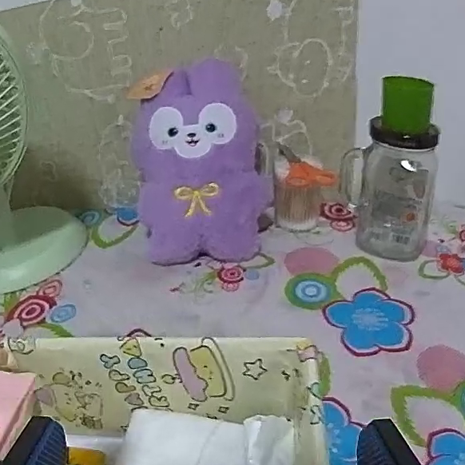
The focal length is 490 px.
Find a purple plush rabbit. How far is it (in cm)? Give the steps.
Location: (199, 167)
Edge pixels: (139, 171), (259, 155)
Apparent size = sqrt((259 - 139)^2 + (171 - 155)^2) = 121 px
True size ≈ 12.7 cm
Distance = focal length * true size / apparent size = 490 * 12.7 / 121 = 51.4 cm
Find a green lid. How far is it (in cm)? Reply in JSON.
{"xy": [409, 106], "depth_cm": 40.5}
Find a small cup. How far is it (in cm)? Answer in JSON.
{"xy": [299, 199], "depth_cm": 52.8}
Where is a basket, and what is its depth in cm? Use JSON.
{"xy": [167, 367], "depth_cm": 28.7}
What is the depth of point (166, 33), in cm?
49.8
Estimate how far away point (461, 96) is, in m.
0.507
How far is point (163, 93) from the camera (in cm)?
49.5
